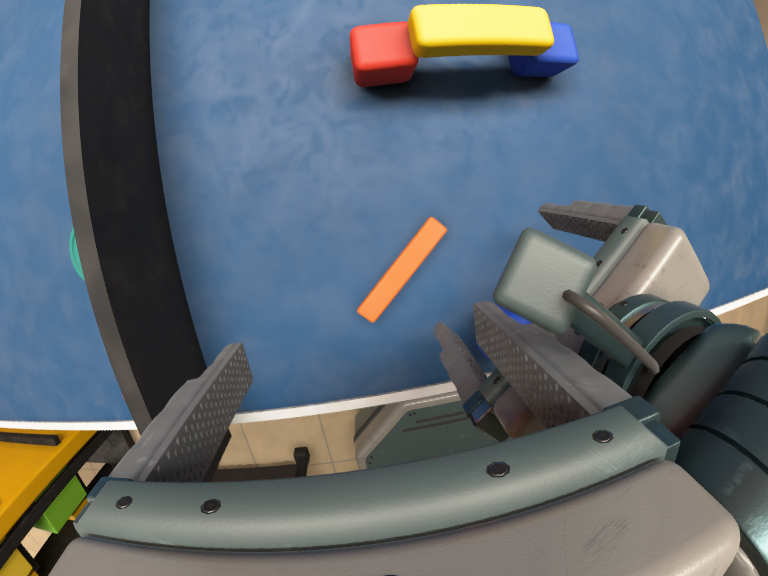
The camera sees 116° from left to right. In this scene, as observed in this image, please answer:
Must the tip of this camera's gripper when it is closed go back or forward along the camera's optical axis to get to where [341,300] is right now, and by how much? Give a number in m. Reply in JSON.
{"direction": "forward", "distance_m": 0.175}

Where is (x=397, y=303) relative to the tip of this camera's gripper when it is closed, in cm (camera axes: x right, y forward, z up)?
(2.7, 18.0, 1.5)

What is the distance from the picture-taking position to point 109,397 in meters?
0.388

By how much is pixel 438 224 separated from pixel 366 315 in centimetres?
11.4

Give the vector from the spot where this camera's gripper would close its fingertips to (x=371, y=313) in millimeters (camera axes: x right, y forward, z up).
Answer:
(1, 172, 5)

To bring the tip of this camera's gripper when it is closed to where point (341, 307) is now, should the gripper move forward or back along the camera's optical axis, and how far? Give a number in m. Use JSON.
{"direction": "forward", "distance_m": 0.176}

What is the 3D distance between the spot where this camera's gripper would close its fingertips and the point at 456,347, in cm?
9.5

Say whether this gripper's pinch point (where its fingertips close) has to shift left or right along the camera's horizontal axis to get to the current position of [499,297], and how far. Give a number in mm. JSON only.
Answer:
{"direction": "right", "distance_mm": 45}

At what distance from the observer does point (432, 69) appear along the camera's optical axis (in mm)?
333

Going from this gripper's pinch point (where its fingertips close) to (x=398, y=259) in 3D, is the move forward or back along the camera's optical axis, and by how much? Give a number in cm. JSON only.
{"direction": "forward", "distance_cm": 16.2}

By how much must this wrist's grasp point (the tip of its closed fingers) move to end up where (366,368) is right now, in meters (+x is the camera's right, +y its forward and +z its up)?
(-0.006, 0.194, -0.055)

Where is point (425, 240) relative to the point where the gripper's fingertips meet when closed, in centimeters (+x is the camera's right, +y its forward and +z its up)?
(5.3, 15.9, 7.6)

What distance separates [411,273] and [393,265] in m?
0.019

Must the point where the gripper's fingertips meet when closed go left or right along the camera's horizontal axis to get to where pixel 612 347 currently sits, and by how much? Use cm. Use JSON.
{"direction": "right", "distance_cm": 8.9}

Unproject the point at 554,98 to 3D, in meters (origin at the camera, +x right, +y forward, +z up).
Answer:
(0.183, 0.346, 0.203)

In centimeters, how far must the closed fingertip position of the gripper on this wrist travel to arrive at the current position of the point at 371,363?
19.9

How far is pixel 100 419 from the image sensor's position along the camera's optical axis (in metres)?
0.394

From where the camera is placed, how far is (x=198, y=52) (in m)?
0.308

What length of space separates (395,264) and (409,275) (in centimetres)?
1.8

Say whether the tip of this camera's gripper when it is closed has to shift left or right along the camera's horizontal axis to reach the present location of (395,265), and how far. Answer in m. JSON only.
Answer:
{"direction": "right", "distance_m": 0.024}
